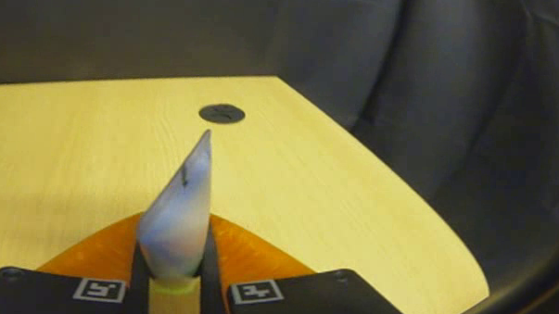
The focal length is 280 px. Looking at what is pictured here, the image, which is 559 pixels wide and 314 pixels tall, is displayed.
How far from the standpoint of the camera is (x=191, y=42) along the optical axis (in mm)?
412

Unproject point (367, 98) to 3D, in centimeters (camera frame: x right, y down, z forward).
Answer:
(26.1, -16.7, 73.6)

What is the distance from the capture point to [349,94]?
68.9 centimetres

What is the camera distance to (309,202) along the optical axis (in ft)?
0.951

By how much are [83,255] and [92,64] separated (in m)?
0.422

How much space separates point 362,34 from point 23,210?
0.677 metres

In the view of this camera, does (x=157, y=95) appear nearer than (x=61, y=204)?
No

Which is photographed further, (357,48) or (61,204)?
(357,48)

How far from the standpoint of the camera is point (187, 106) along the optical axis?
393 mm

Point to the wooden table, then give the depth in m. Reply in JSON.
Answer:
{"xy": [40, 159], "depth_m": 0.224}

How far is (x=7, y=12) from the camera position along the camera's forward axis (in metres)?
0.200

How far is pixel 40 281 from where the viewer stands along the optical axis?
5.4 centimetres

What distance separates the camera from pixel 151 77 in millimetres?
438

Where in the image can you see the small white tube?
(179,215)

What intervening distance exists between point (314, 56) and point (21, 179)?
55.6 cm

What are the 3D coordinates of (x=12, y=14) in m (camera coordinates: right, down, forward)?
(-0.363, -0.238, 0.208)

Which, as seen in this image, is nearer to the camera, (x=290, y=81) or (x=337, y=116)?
(x=290, y=81)

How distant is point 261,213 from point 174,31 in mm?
340

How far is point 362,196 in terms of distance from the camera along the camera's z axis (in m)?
0.316
